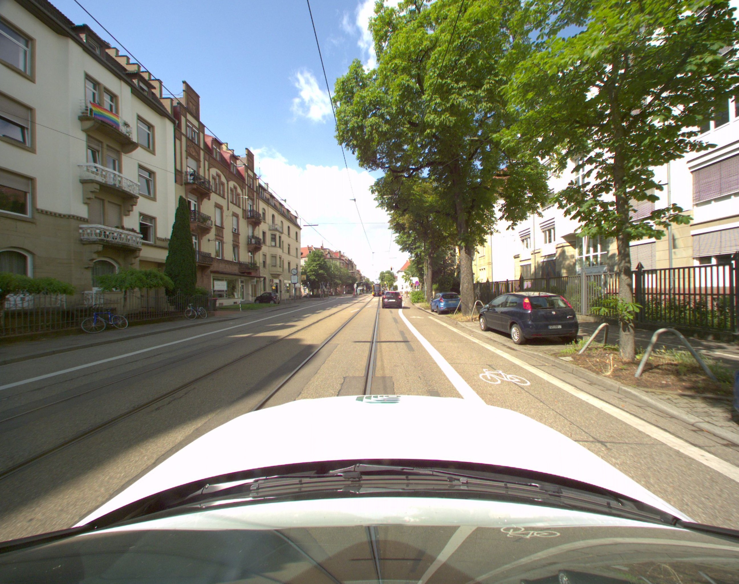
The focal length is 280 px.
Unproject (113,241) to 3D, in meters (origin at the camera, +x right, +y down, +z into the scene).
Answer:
(-15.61, -2.92, 16.56)

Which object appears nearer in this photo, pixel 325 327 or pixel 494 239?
pixel 325 327

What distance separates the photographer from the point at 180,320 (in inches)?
611

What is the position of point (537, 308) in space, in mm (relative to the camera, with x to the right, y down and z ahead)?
(4552, 491, 7734)

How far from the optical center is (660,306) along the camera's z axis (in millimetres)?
8809

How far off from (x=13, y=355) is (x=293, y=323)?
8.37 metres

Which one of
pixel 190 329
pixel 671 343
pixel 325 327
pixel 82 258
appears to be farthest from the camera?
pixel 82 258

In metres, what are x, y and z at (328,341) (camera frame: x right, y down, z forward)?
(-1.42, 1.56, 8.57)

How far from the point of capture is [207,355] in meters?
6.84

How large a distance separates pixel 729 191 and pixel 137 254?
31.5m

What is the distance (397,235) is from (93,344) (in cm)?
3048

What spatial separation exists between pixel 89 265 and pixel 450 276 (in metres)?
37.2

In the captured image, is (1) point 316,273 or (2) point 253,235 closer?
(2) point 253,235

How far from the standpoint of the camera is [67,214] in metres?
15.2

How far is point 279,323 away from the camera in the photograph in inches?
557

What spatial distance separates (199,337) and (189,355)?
350 cm

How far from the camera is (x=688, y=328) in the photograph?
7784 millimetres

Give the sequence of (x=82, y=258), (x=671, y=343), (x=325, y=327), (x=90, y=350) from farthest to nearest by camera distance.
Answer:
(x=82, y=258), (x=325, y=327), (x=90, y=350), (x=671, y=343)

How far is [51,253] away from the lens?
14605mm

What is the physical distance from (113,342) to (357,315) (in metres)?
11.2

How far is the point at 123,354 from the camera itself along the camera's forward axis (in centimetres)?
731

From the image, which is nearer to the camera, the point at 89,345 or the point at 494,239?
the point at 89,345

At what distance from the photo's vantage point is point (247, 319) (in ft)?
55.7
